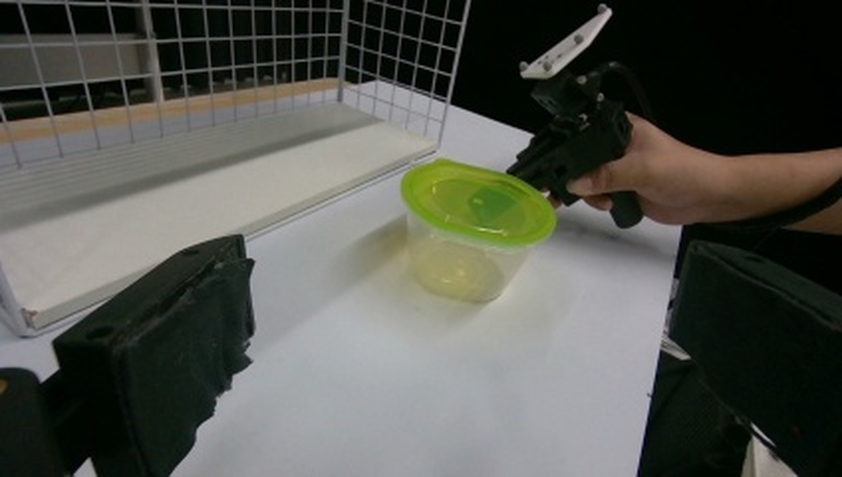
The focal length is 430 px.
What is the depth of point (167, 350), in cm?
6.4
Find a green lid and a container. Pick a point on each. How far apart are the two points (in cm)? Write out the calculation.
Green lid: at (471, 201), depth ≈ 30.8 cm
Container: at (465, 255), depth ≈ 27.1 cm
Gap across the image ≈ 3.8 cm
Depth gap = 30.8 − 27.1 = 3.7 cm
Total distance = √(gap across the image² + depth gap²) = √(3.8² + 3.7²) = 5.3 cm
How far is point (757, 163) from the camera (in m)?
0.330
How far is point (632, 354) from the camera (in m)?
0.280
